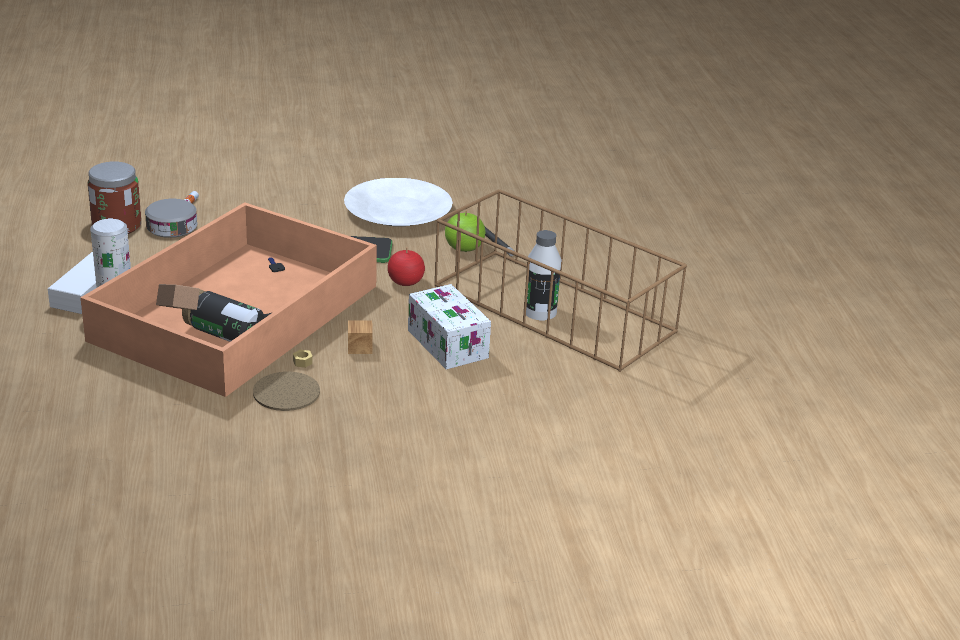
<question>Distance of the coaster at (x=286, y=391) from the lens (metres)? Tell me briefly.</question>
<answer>Around 1.99 m.</answer>
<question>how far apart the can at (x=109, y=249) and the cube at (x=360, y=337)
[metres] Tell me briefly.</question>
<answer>Approximately 0.40 m.</answer>
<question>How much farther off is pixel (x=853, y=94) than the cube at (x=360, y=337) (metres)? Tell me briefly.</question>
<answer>Looks like 1.02 m.</answer>
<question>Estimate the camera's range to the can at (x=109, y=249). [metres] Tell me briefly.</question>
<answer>Depth: 2.10 m.</answer>
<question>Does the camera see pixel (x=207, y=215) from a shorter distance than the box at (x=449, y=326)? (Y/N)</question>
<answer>N</answer>
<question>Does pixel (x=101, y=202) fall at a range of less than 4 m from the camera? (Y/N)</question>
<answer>Y</answer>
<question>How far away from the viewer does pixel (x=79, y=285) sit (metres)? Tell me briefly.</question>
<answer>The depth is 2.15 m.</answer>
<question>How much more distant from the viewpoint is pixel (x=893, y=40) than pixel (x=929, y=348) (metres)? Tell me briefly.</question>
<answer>by 1.23 m</answer>
